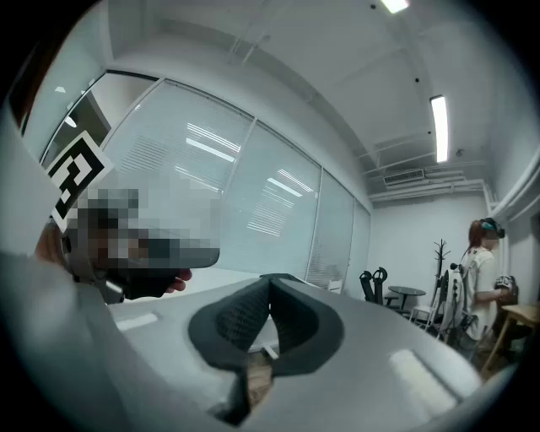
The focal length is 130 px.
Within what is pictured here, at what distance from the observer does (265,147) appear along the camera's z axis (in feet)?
4.015

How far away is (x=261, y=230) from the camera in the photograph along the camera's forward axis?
44.50 inches

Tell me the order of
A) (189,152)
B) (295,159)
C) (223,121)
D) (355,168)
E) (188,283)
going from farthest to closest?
(355,168) → (295,159) → (223,121) → (189,152) → (188,283)

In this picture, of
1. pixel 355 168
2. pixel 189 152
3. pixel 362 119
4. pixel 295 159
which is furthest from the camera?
pixel 355 168

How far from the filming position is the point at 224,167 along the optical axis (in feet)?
3.230

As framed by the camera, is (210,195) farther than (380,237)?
No

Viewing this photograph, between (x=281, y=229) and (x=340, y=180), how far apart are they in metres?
1.480

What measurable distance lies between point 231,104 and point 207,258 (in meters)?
1.527

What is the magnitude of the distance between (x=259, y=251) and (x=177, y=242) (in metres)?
1.047

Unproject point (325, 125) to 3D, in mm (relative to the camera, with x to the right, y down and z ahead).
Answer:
(997, -1658, 1938)

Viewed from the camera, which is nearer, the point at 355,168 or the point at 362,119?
the point at 362,119

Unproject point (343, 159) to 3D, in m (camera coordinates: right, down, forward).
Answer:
(1.407, -1.077, 2.143)

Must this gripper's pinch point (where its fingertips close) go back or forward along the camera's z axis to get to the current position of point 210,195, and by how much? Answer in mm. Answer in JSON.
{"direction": "forward", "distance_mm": 806}

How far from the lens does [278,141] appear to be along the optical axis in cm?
133.1

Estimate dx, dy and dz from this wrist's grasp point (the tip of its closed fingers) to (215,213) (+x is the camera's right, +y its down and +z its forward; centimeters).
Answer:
(-41.3, -6.7, 81.6)

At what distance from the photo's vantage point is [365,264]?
245.1 centimetres

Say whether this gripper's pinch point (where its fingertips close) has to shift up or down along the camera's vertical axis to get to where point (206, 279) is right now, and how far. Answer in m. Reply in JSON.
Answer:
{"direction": "down", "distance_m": 0.296}

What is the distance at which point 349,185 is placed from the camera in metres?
2.156

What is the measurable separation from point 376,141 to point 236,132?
266.8cm

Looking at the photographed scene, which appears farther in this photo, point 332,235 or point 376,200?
point 376,200

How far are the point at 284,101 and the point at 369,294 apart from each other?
3117 mm

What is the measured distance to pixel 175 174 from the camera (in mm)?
776

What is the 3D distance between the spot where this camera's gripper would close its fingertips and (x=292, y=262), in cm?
128.8

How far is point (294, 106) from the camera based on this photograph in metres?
1.545

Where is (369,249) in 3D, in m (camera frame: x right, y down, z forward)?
(2.427, 0.824, 2.600)

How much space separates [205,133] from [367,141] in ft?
9.317

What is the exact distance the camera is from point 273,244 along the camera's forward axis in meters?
1.186
